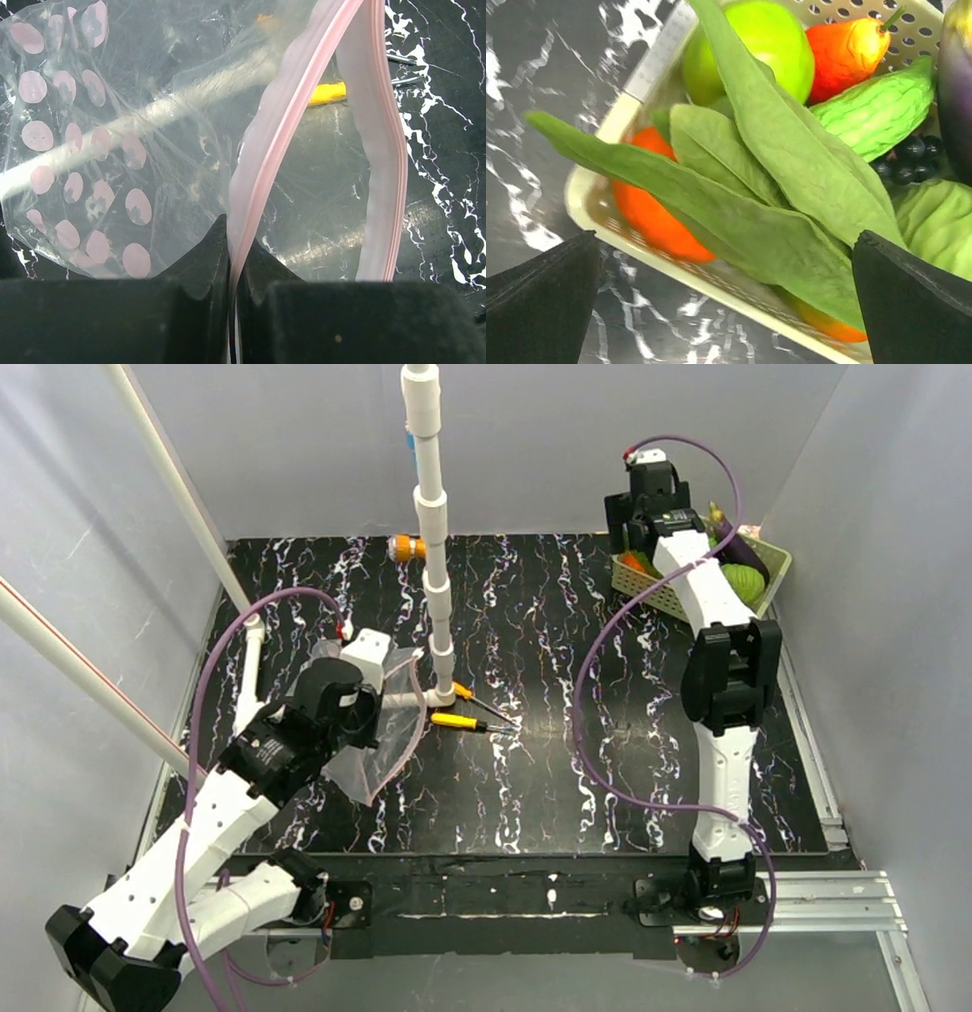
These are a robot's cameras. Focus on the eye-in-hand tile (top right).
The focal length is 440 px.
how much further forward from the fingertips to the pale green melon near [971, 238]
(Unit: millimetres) 54
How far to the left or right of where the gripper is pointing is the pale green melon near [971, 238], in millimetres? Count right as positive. +141
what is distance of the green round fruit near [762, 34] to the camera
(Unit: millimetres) 240
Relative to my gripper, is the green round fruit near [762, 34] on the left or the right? right
